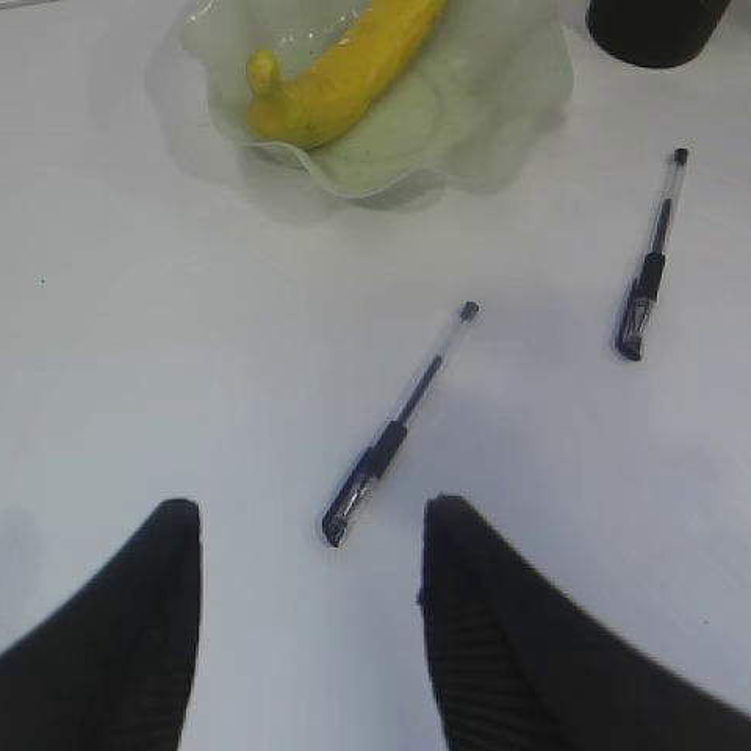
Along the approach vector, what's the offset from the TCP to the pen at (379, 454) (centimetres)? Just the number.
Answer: 22.8
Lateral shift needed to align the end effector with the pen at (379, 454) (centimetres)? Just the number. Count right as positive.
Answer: +3.5
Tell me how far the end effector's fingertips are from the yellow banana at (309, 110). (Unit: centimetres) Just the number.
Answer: 33.9
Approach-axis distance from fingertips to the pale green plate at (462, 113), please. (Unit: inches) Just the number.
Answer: 15.6
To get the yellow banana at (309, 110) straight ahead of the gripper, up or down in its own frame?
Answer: up
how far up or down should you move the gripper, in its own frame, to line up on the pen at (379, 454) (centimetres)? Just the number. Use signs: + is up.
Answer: -10.8
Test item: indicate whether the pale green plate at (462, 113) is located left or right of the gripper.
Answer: right
